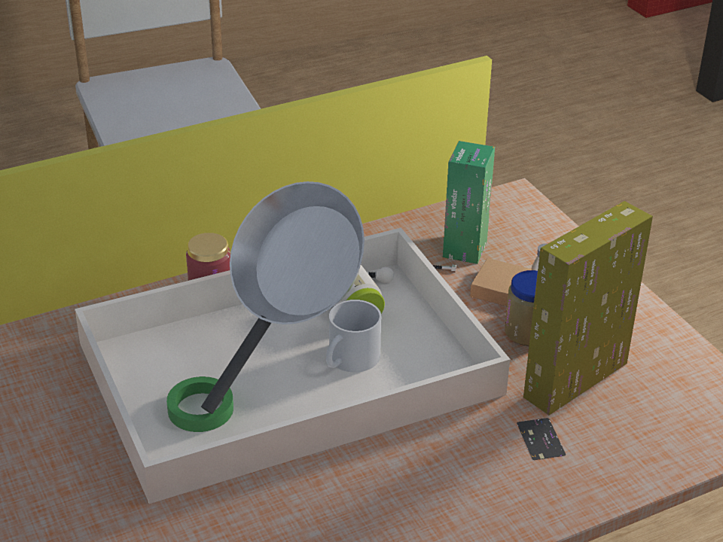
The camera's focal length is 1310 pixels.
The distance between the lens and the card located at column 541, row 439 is 7 ft.
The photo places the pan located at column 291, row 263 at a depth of 7 ft.
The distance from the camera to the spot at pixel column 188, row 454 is 6 ft.
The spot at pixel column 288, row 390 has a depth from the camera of 7 ft.
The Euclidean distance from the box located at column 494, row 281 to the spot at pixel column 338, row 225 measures 1 ft.
